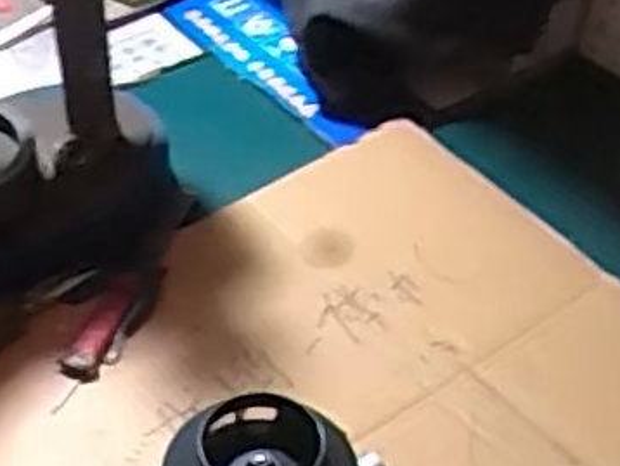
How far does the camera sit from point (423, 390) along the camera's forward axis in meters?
0.797

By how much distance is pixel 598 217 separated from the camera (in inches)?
38.15

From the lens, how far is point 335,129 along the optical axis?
39.71 inches

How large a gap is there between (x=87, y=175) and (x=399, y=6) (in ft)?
0.981

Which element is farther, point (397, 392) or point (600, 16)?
point (600, 16)

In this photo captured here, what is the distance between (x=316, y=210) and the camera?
916 millimetres

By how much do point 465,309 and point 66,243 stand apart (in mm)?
323

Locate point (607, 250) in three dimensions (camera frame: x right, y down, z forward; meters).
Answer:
(0.245, 0.016, 0.945)

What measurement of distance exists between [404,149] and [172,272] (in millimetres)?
245

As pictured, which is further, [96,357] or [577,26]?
[577,26]

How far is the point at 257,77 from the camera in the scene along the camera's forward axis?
1.064 meters

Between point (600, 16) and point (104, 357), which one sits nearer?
point (104, 357)

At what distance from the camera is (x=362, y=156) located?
0.961m

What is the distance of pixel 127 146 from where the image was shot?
92.7 centimetres

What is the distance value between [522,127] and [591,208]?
0.419 ft

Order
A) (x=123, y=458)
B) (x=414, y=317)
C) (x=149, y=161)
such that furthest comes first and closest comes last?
1. (x=149, y=161)
2. (x=414, y=317)
3. (x=123, y=458)

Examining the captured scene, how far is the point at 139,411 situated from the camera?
0.766 meters

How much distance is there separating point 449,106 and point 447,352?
302mm

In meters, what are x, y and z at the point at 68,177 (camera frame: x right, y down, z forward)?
(-0.200, -0.046, 0.908)

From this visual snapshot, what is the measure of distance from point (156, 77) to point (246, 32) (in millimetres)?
103

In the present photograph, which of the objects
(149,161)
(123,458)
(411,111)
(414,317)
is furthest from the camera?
(411,111)

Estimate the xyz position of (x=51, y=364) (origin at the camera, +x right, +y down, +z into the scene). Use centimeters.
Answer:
(-18.8, 9.5, 78.7)

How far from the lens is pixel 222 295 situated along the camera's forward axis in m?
0.831
